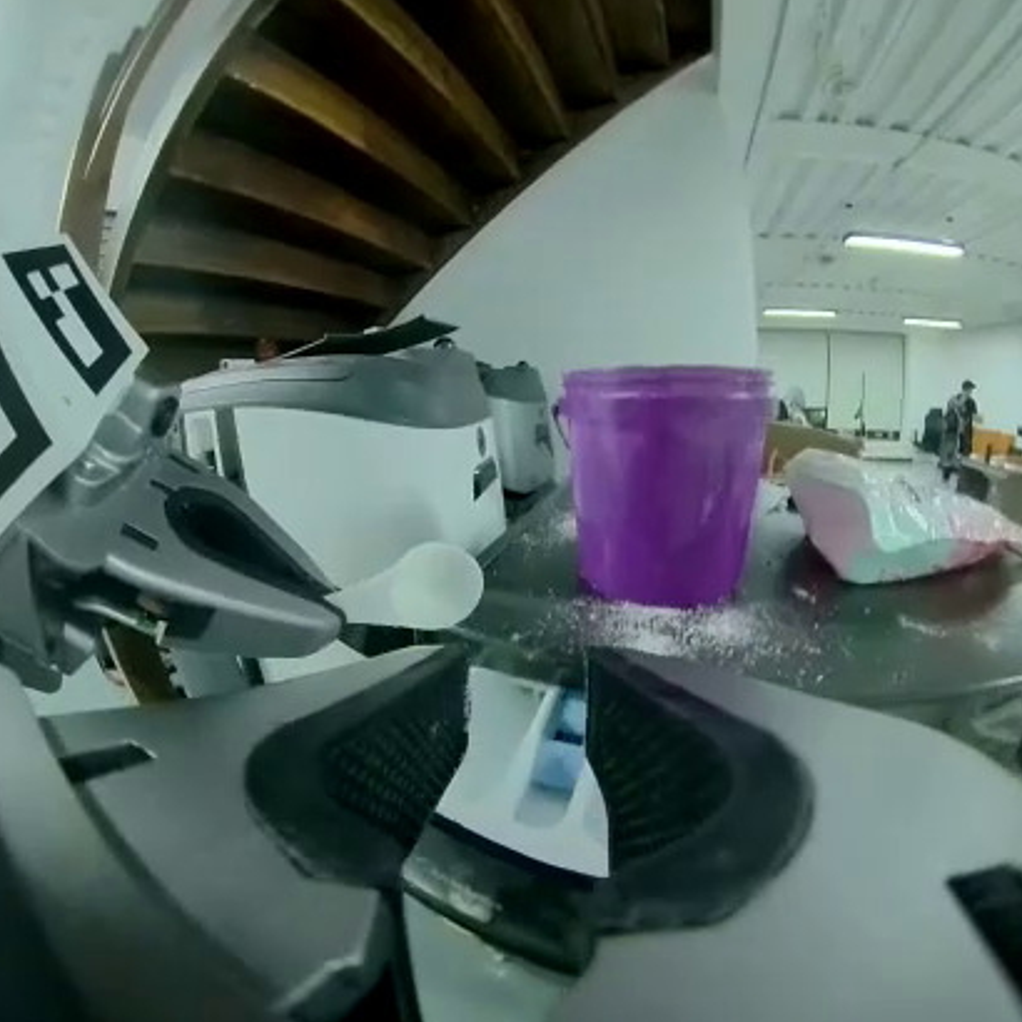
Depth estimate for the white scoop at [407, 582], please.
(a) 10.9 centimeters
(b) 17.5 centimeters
(b) 17.5 centimeters

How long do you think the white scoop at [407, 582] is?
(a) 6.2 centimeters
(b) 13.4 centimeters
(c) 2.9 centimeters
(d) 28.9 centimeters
(a) 6.2 centimeters

